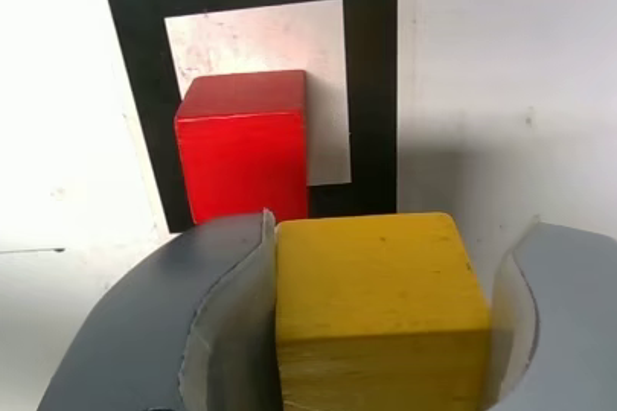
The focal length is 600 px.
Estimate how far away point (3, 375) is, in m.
0.321
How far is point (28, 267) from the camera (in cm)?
27.4
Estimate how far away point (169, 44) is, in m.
0.209
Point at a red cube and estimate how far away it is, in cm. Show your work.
Location: (239, 122)
Edges: (181, 149), (305, 144)
Span in the image = sqrt((305 - 181)^2 + (149 - 144)^2) = 124 px
Actual span ≈ 3.9 cm
Distance from the camera = focal length * actual span / span in the image = 600 * 3.9 / 124 = 18.9 cm
